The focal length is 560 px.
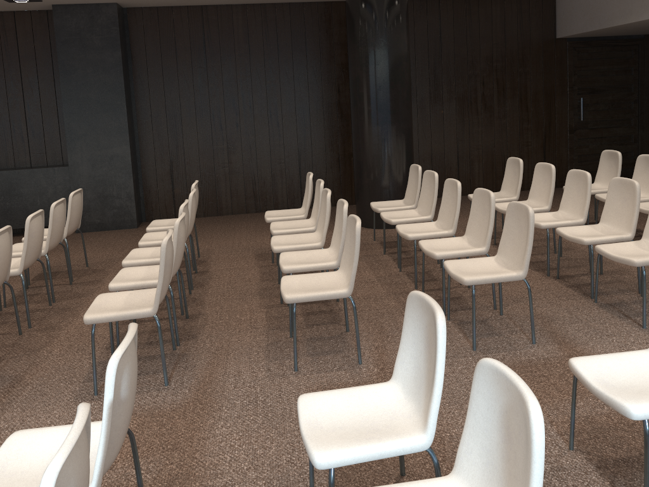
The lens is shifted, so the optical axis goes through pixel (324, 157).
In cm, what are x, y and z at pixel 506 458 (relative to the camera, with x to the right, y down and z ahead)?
(52, 86, 158)

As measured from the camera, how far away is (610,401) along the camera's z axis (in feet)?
7.18

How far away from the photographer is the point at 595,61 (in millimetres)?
9173

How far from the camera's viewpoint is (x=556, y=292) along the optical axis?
15.0 ft

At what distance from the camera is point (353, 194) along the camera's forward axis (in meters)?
8.77

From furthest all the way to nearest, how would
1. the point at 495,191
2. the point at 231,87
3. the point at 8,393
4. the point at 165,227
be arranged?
the point at 495,191, the point at 231,87, the point at 165,227, the point at 8,393

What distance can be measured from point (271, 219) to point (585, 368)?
3834mm

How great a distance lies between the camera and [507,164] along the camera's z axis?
21.5ft

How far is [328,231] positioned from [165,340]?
10.9 feet

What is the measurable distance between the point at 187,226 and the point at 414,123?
16.3 ft

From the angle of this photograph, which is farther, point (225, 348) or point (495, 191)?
point (495, 191)

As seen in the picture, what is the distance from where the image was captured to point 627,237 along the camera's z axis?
4442 millimetres

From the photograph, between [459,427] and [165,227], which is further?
[165,227]

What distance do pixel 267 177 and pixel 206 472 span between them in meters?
6.08

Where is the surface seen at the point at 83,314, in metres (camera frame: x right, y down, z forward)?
(-2.03, 1.32, 4.69)

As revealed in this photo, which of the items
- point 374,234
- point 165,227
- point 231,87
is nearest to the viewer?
point 165,227

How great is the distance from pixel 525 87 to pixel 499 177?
1519 mm

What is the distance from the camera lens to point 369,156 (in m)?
7.04

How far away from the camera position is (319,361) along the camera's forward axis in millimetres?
3606

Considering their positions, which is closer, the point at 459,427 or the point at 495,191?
the point at 459,427

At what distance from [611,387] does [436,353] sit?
85 centimetres

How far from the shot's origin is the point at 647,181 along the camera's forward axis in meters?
6.04

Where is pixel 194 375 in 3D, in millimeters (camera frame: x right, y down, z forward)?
(-825, 1377, 3520)
